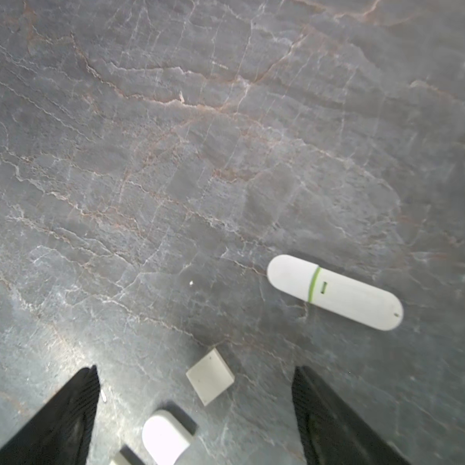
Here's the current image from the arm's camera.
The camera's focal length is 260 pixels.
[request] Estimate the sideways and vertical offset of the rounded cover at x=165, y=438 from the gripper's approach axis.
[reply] 1.5 centimeters left and 4.7 centimeters down
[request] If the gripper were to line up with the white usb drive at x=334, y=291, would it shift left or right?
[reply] right
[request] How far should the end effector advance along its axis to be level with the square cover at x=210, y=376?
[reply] 1.9 centimeters
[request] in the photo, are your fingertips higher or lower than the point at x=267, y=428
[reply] higher
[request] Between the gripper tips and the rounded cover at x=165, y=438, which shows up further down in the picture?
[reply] the rounded cover at x=165, y=438
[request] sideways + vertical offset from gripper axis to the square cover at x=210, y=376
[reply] 0.6 centimeters right and 2.5 centimeters down
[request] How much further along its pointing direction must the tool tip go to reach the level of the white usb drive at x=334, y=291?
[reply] 3.5 centimeters
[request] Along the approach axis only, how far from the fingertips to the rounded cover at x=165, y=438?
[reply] 0.6 centimeters
